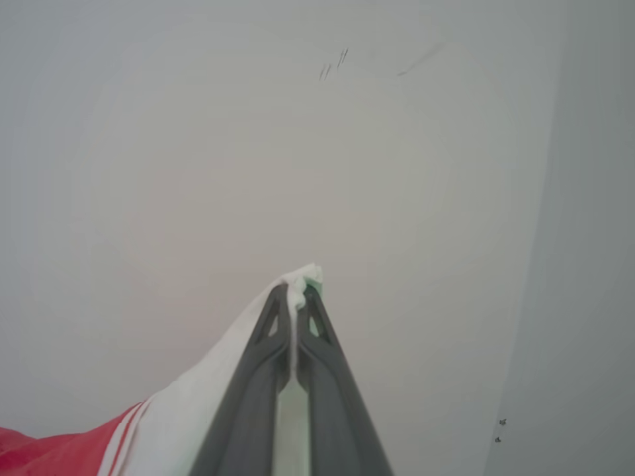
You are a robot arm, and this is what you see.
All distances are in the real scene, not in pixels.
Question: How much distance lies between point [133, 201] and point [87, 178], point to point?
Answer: About 65 millimeters.

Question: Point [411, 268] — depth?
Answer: About 390 millimeters.

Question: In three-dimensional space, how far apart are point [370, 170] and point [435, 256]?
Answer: About 123 millimeters.

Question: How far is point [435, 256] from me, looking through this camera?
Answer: About 388 millimeters.

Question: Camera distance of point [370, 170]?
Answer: About 378 millimeters.

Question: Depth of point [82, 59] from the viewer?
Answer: About 360 millimeters.

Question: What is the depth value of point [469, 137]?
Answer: About 373 millimeters.

